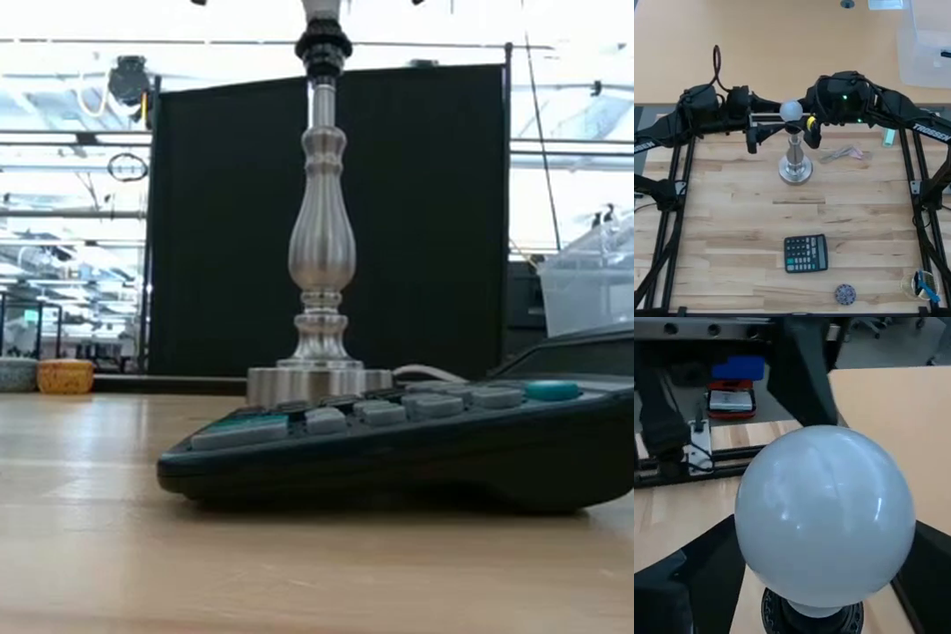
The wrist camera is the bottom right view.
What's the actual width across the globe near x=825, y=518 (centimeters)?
Around 6 cm
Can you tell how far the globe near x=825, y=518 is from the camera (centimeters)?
Around 8 cm
